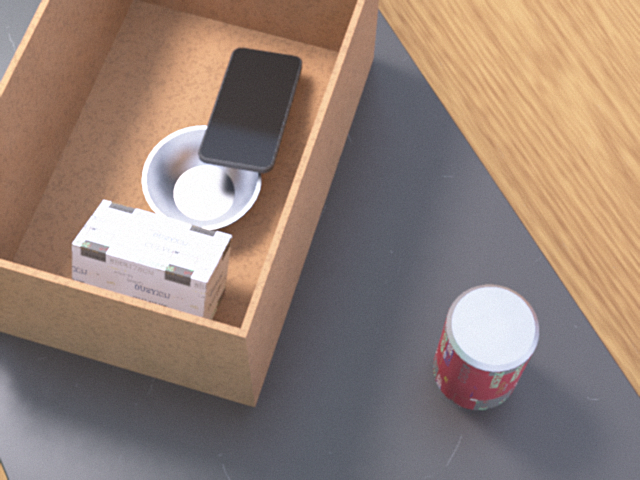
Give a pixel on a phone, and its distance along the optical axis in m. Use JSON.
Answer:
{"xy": [251, 110], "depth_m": 1.064}

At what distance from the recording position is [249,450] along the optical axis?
967mm

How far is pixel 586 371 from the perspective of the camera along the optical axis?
1001 millimetres

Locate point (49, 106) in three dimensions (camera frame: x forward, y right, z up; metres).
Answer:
(1.024, -0.244, 0.120)

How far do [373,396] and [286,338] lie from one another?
93 millimetres

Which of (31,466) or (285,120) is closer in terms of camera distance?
(31,466)

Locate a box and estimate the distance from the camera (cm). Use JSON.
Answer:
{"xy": [153, 259], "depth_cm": 94.6}

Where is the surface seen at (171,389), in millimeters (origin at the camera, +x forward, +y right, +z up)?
(990, -129, -130)

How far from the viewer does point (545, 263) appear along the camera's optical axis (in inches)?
41.18

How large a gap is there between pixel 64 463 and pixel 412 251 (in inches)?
14.23

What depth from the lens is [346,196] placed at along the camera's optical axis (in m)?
1.07

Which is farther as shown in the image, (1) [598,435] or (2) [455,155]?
(2) [455,155]

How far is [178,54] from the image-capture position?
1.14 meters

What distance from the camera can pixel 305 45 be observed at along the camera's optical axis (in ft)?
3.75

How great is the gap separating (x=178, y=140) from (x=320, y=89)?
15.5 cm

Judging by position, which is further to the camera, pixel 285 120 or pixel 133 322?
pixel 285 120

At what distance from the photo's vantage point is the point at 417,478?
0.96 m

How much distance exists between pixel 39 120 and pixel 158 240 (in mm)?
161

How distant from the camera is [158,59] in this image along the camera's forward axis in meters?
1.13
